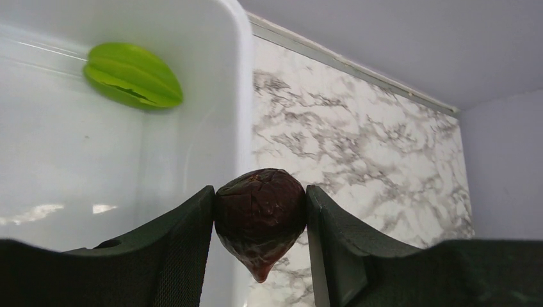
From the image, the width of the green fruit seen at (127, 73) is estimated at 6.2 cm.
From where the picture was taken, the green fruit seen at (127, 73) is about 27.8 cm away.
